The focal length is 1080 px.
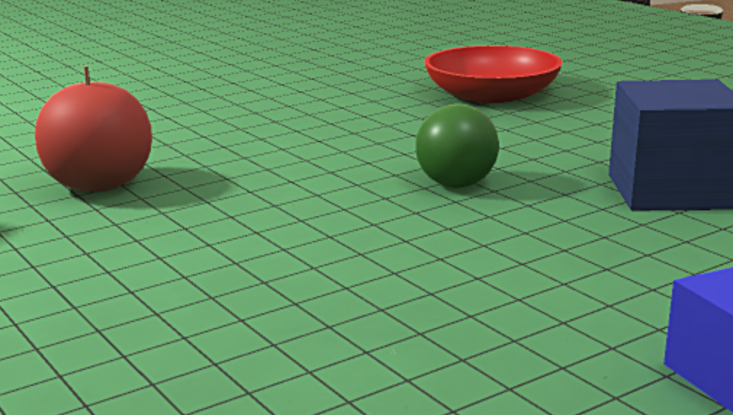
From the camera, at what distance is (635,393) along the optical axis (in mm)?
390

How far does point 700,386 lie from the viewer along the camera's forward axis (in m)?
0.392

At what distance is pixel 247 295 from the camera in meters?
0.468

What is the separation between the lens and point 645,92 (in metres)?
0.564

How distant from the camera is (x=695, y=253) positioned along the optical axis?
50.6 centimetres

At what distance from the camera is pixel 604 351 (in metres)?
0.419

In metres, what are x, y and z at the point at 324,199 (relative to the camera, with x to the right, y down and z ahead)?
(-0.023, -0.004, 0.577)

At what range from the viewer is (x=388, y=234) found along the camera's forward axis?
53.1 centimetres

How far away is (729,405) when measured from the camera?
379 mm

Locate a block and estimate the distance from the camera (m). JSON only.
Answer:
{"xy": [678, 144], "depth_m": 0.543}

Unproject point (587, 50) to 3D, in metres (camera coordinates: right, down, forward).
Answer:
(0.177, -0.126, 0.886)

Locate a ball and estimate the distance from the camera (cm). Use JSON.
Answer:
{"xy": [457, 145], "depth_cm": 56.5}
